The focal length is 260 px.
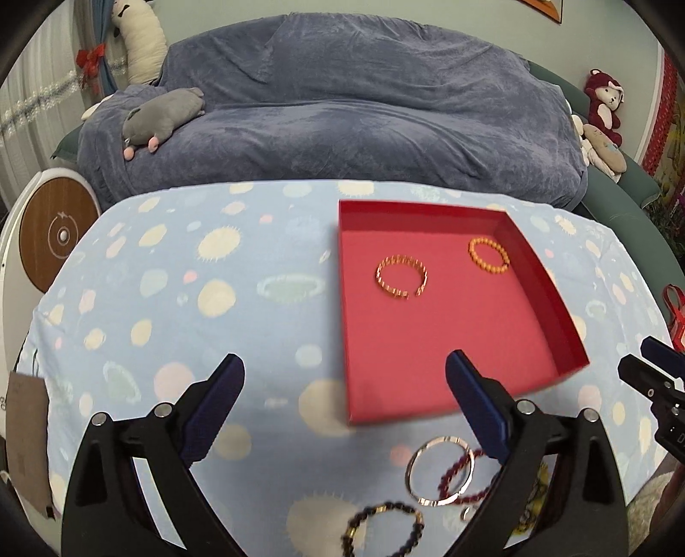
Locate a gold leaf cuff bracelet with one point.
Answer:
[402, 276]

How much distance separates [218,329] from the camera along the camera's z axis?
241 millimetres

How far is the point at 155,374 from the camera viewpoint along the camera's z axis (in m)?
0.201

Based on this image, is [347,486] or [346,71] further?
[346,71]

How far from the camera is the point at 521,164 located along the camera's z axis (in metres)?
0.769

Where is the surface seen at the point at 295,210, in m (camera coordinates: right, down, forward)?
(-0.069, -0.099, 0.371)

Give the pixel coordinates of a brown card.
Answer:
[26, 440]

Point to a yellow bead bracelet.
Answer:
(489,255)

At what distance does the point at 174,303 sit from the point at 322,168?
657 millimetres

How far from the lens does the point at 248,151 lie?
73.6 centimetres

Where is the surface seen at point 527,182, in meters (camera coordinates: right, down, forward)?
(0.721, -0.375, 0.793)

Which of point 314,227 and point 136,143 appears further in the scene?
point 136,143

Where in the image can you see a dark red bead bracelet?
(460,475)

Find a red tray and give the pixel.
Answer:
(570,343)

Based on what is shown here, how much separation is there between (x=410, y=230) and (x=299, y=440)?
0.280 meters

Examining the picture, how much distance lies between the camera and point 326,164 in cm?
77.4

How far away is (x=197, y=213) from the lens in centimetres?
36.8

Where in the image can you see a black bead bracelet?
(385,529)

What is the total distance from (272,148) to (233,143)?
0.142 meters

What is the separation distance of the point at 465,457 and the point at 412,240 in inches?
10.31

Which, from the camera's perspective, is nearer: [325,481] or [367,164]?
[325,481]

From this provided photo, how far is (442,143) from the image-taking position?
2.491 ft

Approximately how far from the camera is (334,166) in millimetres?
779
